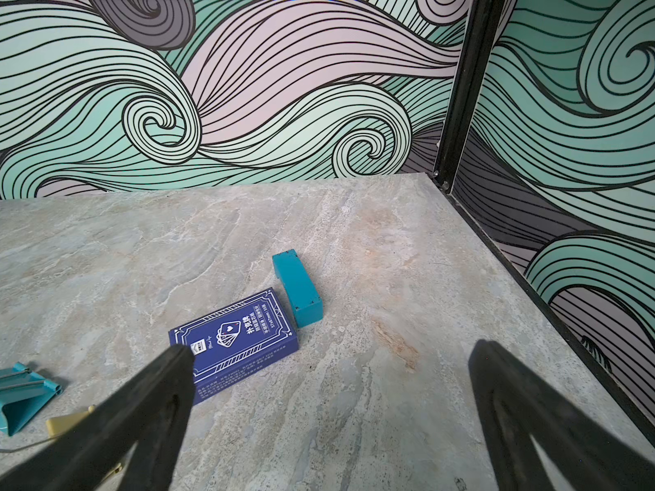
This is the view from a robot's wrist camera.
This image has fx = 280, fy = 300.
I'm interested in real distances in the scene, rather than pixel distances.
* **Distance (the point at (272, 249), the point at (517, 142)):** 13 in.
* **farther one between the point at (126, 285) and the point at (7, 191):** The point at (7, 191).
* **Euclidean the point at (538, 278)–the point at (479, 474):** 9 in.
